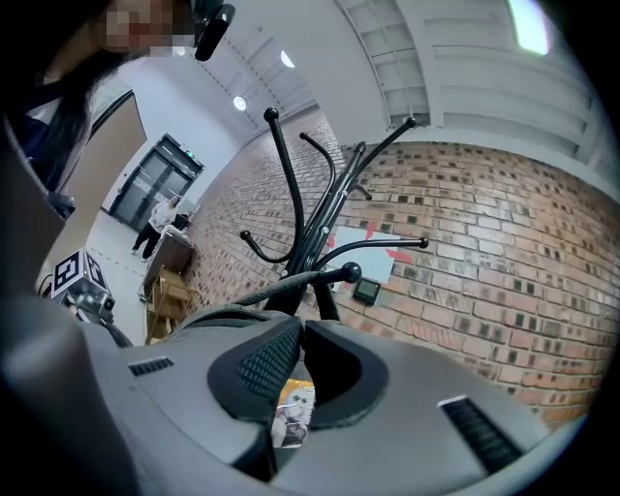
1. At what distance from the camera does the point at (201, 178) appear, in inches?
about 139.8 in
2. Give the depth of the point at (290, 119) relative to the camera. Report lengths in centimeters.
about 297.2 cm
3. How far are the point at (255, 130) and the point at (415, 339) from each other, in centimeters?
about 615.8 cm
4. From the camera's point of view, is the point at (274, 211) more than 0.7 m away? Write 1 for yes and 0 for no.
1
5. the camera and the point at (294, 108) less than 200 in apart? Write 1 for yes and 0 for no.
1
